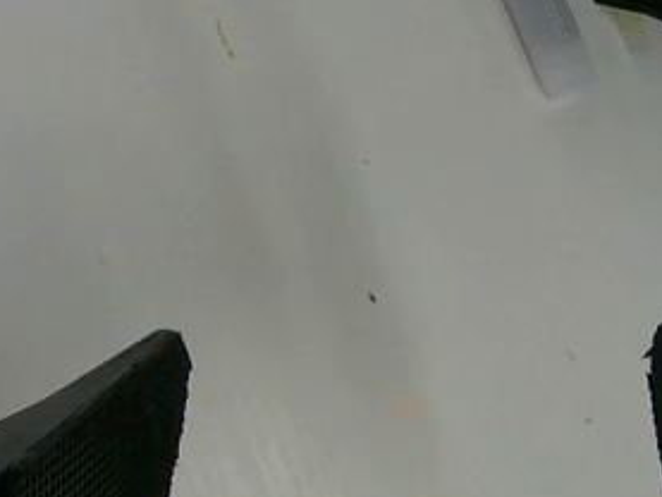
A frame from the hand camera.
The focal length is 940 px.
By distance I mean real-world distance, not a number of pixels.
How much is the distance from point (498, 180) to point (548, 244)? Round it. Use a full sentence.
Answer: Between point (498, 180) and point (548, 244), the distance is 3 cm.
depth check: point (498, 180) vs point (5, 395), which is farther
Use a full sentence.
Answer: Depth comparison of point (498, 180) and point (5, 395): the farther is point (498, 180).
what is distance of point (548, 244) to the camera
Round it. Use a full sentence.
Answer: Point (548, 244) lies at roughly 34 cm from the camera.
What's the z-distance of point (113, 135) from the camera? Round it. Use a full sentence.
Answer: Relative to the camera, point (113, 135) sits at a depth of 29 cm.
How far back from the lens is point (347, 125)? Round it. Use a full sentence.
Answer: From the viewpoint of this photo, point (347, 125) is 32 cm away.
